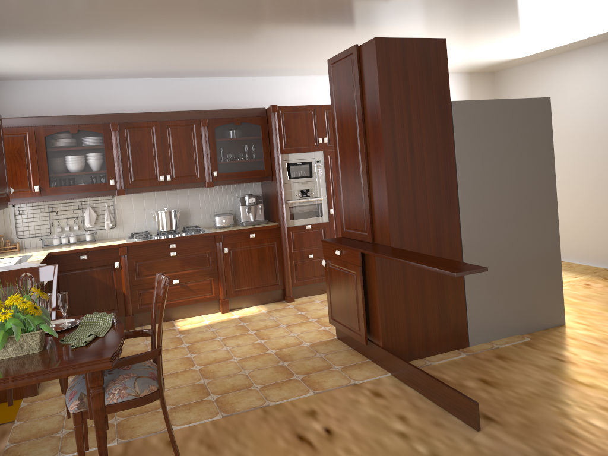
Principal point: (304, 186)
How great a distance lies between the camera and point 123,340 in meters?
2.13

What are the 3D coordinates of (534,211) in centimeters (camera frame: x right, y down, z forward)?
(173, 19, 395)

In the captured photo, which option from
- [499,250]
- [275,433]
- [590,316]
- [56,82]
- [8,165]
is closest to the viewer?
[275,433]

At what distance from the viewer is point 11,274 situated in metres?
2.93

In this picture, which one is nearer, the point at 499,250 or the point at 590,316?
the point at 499,250

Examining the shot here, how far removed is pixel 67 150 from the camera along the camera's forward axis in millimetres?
4827

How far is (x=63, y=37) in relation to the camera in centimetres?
376

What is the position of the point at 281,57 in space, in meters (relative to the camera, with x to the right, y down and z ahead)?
(-0.22, -1.23, 5.06)

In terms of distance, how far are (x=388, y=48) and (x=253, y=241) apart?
2.60m

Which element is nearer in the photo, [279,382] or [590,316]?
[279,382]

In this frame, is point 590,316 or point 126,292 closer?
point 590,316

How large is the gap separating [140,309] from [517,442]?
3544mm

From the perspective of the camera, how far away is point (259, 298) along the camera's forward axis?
212 inches

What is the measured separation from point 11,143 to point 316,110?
2.91 metres

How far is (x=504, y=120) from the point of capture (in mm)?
3848

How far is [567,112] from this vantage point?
6108 mm

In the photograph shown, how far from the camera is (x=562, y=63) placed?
20.0 feet

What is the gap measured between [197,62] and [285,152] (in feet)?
4.16

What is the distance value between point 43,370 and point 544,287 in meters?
3.49

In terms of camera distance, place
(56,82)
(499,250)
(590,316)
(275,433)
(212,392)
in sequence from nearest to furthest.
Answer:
(275,433) → (212,392) → (499,250) → (590,316) → (56,82)

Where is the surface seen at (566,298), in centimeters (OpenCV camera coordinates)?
(237, 102, 474)

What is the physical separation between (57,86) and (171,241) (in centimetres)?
193

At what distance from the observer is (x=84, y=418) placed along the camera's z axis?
2.03 meters
